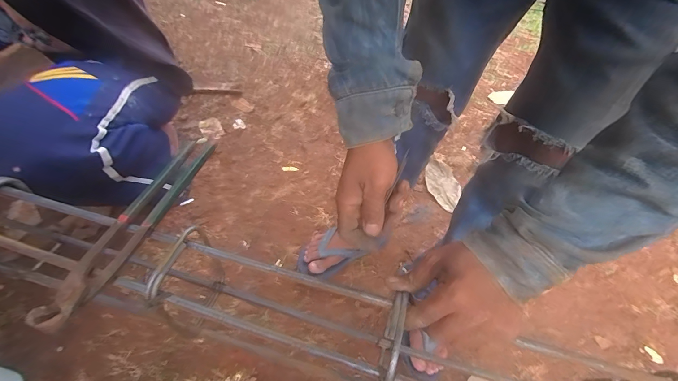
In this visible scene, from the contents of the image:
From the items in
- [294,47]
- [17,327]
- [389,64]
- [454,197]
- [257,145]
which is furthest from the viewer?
[294,47]

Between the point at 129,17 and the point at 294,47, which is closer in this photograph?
the point at 129,17

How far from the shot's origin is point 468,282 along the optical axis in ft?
0.844

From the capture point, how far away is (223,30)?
1.527m

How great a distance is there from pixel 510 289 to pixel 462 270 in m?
0.039

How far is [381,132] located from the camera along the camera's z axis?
30.5cm

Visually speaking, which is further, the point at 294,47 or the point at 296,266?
the point at 294,47

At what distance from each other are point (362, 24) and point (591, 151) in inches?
8.33

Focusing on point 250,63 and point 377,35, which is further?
point 250,63

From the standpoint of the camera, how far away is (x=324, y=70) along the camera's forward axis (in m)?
1.322

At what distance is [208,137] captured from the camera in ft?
3.402

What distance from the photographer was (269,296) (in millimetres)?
714

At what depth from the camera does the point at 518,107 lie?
44.1 centimetres

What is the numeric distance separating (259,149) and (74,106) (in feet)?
1.899

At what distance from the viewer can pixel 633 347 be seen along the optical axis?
0.675m

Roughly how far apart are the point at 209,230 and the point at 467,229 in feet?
1.966

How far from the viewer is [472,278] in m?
0.261

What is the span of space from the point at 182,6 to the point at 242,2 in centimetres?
31.6

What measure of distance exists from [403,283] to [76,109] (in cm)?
48.4

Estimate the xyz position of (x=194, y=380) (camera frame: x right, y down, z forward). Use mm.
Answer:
(-264, 349, 588)

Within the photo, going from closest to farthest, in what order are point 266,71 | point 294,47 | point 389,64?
point 389,64 → point 266,71 → point 294,47

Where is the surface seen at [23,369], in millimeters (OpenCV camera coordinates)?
(-573, 325, 584)

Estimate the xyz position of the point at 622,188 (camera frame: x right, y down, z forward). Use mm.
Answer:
(188, -2, 213)
